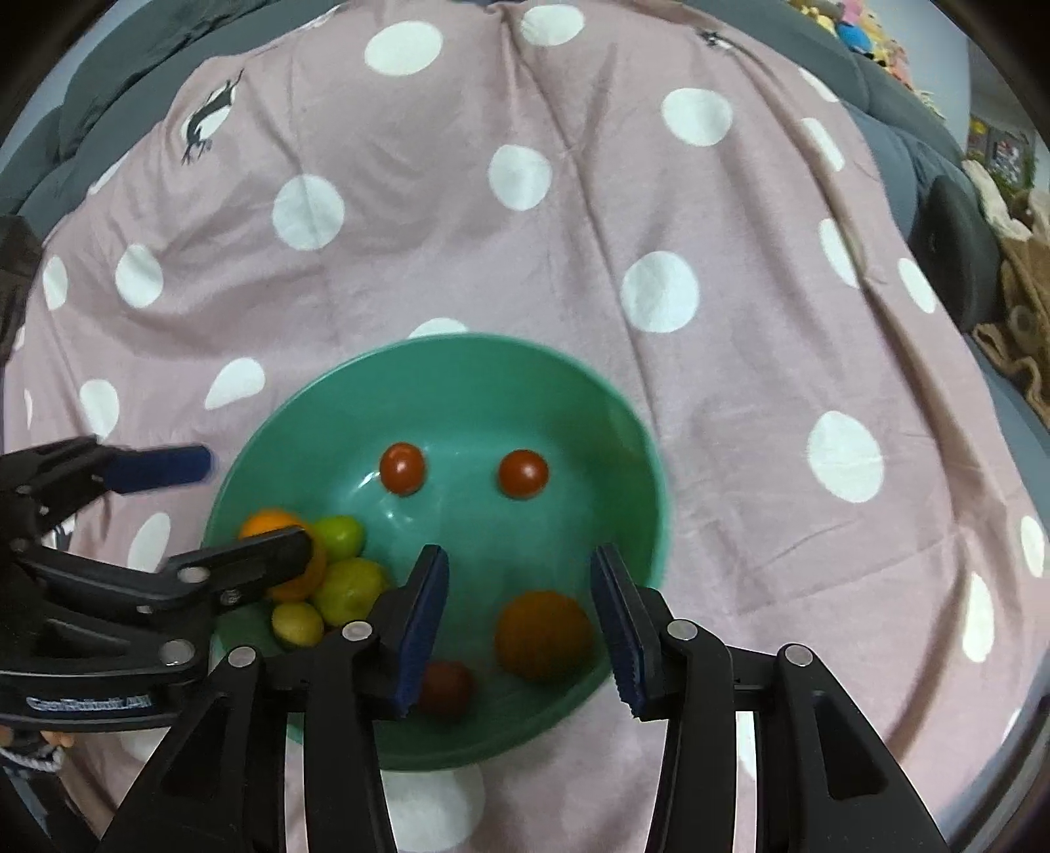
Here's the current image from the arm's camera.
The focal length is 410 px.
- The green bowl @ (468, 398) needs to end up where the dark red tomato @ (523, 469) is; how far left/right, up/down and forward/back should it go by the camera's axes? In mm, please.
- 31 mm right, 40 mm down, 10 mm back
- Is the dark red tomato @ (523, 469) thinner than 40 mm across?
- yes
